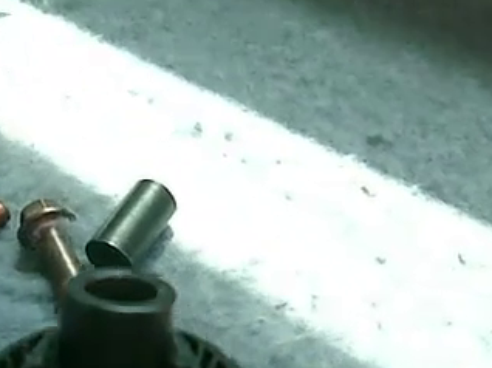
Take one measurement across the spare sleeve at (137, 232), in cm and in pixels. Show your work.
True size ≈ 1.6 cm
Edge pixels: (114, 214), (152, 244)
Size in the image = sqrt((152 - 114)^2 + (244 - 214)^2) = 48 px
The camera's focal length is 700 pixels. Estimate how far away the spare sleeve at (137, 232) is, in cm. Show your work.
Depth = focal length * true size / size in the image = 700 * 1.6 / 48 = 23.3 cm
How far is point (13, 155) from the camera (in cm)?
27.1
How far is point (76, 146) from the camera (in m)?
0.278
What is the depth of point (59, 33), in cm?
32.8
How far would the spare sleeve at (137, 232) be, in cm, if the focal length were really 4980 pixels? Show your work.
Depth = focal length * true size / size in the image = 4980 * 1.6 / 48 = 166.0 cm
